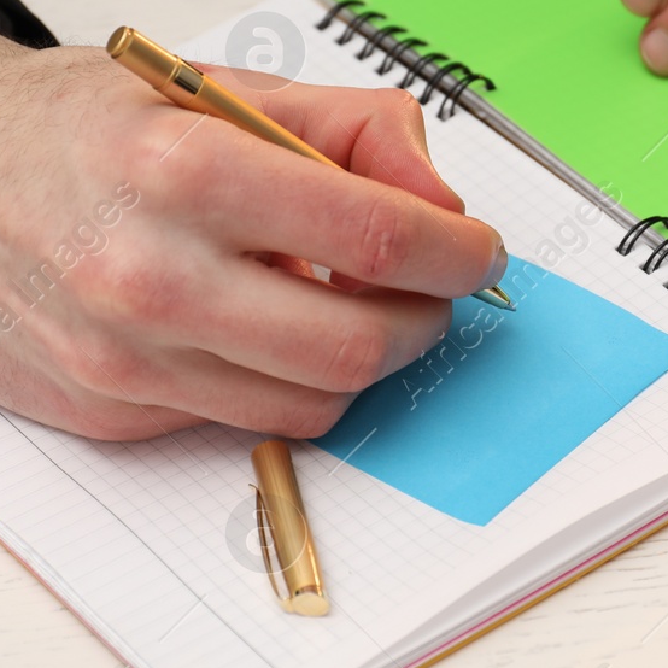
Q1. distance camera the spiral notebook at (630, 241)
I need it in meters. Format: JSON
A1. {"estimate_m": 0.412}

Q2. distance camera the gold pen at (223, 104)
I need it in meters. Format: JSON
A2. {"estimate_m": 0.359}

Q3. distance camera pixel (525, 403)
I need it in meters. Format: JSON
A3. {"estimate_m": 0.375}

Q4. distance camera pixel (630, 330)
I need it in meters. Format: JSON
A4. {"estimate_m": 0.391}

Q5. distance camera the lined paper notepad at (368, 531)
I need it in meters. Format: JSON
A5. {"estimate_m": 0.352}

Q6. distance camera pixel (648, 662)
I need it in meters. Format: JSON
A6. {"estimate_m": 0.338}

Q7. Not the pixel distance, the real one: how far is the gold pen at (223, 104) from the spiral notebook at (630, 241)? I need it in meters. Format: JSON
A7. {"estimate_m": 0.099}

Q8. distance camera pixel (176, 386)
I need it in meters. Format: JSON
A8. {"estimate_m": 0.360}

